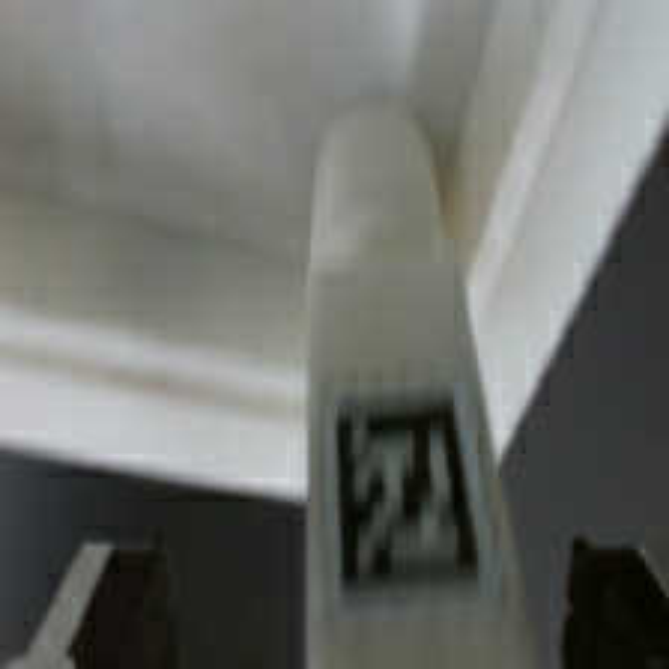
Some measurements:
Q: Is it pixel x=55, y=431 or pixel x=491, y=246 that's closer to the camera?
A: pixel x=491, y=246
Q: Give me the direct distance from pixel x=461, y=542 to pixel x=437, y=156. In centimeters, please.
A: 6.9 centimetres
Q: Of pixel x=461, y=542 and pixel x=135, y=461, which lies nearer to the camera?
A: pixel x=461, y=542
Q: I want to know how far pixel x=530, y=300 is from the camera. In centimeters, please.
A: 11.7 centimetres
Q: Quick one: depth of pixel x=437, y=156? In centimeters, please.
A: 12.6 centimetres
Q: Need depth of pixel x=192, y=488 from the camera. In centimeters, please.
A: 19.6 centimetres
